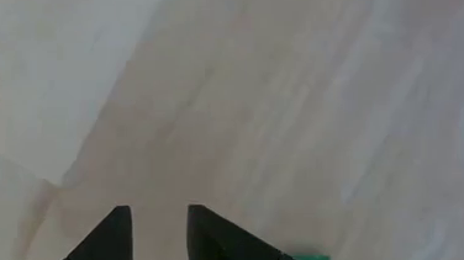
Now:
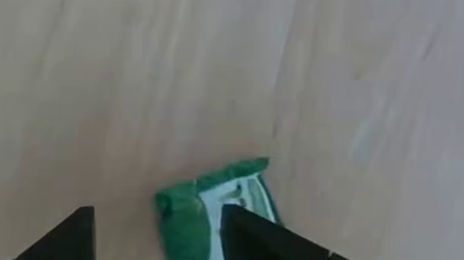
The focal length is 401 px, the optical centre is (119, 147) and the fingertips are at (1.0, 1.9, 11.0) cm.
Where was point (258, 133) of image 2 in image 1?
[326, 232]
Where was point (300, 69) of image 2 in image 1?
[374, 191]
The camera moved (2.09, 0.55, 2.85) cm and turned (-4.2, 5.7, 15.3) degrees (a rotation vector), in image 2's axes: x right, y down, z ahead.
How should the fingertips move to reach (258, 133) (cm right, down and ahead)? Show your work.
In image 1: (326, 232)
Lens distortion: small
Corrected for the turn = (326, 232) rotated by (4.2, -5.7, -15.3) degrees = (287, 150)
Shift in x = 287 - 258 = 29 px
Pixels from centre = 287 - 119 = 168 px
Depth = (focal length * move right - pixels from centre * move ahead) / shift = (401 * 2.09 - 168 * 2.85) / 29 = (838.09 - 478.8) / 29 = 359.29 / 29 = 12.4 cm
Right of the camera = (x - centre x) * depth / focal length = (258 - 119) * 12.4 / 401 = 4.3 cm
Down from the camera = (y - centre y) * depth / focal length = (133 - 147) * 12.4 / 401 = -0.4 cm
Offset = (right, down, depth) - fingertips = (4.3, -0.4, 12.4) - (1.0, 1.9, 11.0) = (3.3, -2.3, 1.4) cm
Between the fingers? no
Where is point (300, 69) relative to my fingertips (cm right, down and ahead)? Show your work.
In image 1: (374, 191)
Lens distortion: small
Corrected for the turn = (374, 191) rotated by (4.2, -5.7, -15.3) degrees = (320, 100)
Shift in y = 100 - 69 = 31 px
Pixels from centre = 100 - 147 = -47 px
Depth = (focal length * move down - pixels from centre * move ahead) / shift = (401 * 0.55 - (-47) * 2.85) / 31 = (220.55 - (-133.95)) / 31 = 354.5 / 31 = 11.4 cm
Right of the camera = (x - centre x) * depth / focal length = (300 - 119) * 11.4 / 401 = 5.1 cm
Down from the camera = (y - centre y) * depth / focal length = (69 - 147) * 11.4 / 401 = -2.2 cm
Offset = (right, down, depth) - fingertips = (5.1, -2.2, 11.4) - (1.0, 1.9, 11.0) = (4.1, -4.1, 0.4) cm
Between the fingers? no
